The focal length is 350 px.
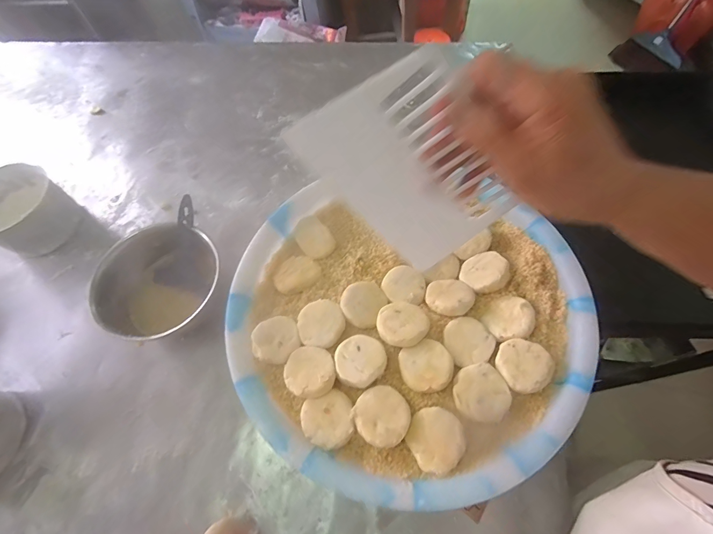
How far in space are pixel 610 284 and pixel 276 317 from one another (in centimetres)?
47.9

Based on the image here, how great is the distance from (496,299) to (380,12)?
2104 millimetres

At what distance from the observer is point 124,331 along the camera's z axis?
0.508 metres

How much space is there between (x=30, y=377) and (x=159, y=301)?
0.713 ft

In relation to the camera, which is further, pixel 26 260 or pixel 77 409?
pixel 26 260

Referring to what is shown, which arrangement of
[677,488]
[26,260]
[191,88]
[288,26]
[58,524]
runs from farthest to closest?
[288,26] > [191,88] > [26,260] > [58,524] > [677,488]

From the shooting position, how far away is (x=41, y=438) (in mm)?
485

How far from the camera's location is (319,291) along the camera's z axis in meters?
0.451

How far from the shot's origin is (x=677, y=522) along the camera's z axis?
0.719 feet

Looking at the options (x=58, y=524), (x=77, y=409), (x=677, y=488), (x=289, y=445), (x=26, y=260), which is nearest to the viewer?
(x=677, y=488)

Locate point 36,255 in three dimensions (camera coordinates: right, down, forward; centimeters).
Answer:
(-56.3, -2.0, 62.0)

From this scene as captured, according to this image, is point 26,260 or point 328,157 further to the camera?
point 26,260

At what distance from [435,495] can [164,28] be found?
2.395m

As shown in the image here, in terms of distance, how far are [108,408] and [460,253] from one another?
535mm

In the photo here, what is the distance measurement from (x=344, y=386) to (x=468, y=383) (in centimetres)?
13.5

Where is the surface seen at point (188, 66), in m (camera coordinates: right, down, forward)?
(-0.399, -0.477, 0.837)

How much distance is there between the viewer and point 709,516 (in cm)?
20.6

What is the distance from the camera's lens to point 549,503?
41.0 centimetres

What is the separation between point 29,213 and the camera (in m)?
0.593

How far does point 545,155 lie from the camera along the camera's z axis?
8.15 inches

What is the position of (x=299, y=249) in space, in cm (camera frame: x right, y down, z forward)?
(-7.7, -2.4, 48.2)

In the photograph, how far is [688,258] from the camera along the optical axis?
26.6cm

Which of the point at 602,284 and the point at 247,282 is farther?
the point at 602,284
